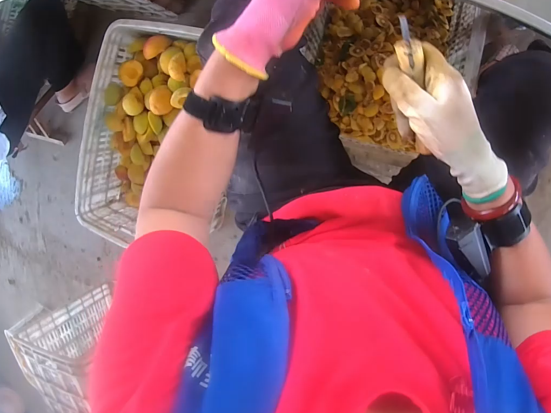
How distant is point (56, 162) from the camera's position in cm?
114.8

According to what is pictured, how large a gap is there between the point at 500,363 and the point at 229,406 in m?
0.199

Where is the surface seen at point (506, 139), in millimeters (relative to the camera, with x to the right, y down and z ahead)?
(298, -91, 350)

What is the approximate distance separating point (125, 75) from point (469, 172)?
794 millimetres

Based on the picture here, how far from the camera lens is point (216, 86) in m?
0.300

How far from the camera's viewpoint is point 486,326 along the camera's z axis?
0.722 feet

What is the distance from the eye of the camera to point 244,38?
26.7 cm

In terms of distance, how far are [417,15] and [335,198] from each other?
0.619 meters

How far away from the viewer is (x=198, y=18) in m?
0.870

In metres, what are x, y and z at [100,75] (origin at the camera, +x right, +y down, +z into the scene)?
(-0.452, -0.320, 0.699)

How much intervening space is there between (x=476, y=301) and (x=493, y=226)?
0.080 metres

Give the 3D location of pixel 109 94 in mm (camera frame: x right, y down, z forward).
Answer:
(-450, -288, 759)

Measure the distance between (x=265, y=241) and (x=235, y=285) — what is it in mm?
138

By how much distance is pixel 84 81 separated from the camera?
0.936 metres

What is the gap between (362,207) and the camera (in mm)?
416

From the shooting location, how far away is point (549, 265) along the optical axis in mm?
264

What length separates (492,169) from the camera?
0.813 ft
